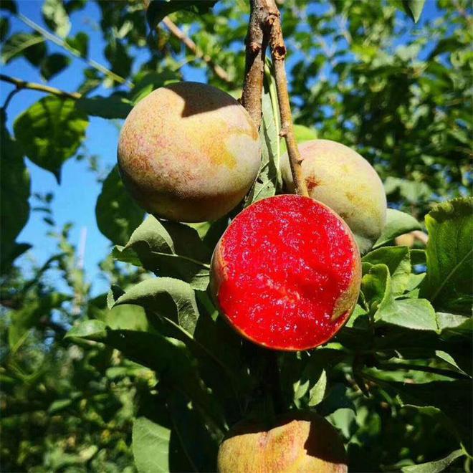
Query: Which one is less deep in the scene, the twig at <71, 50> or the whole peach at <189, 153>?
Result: The whole peach is nearer the lens.
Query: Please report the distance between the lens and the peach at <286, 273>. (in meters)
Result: 0.306 meters or so.
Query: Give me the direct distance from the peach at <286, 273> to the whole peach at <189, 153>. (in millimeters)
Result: My estimate is 60 millimeters.
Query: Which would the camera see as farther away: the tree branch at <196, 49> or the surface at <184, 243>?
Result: The tree branch at <196, 49> lies farther out.
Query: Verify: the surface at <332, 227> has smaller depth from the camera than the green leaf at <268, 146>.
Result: yes
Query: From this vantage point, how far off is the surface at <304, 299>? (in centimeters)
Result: 30.0 centimeters, roughly.
